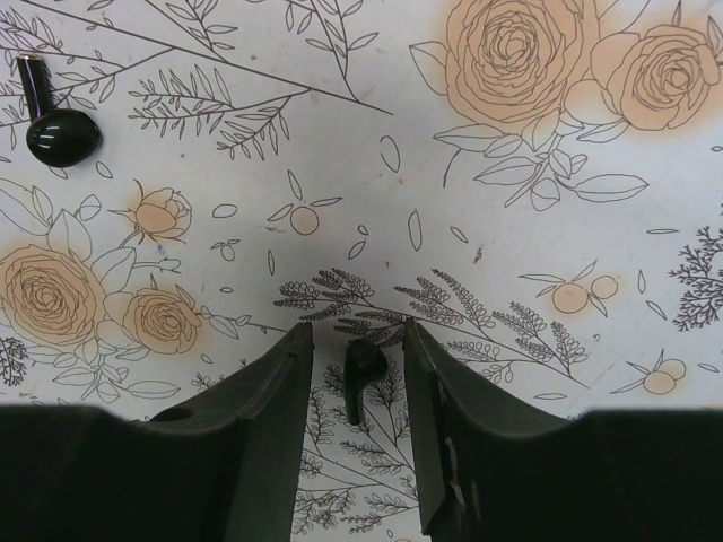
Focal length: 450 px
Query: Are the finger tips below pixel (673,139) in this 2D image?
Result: Yes.
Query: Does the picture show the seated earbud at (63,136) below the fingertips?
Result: No.
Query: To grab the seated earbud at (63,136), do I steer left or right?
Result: Left, as far as I can tell.
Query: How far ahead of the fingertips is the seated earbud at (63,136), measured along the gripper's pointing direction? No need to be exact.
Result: 3cm in the pointing direction.
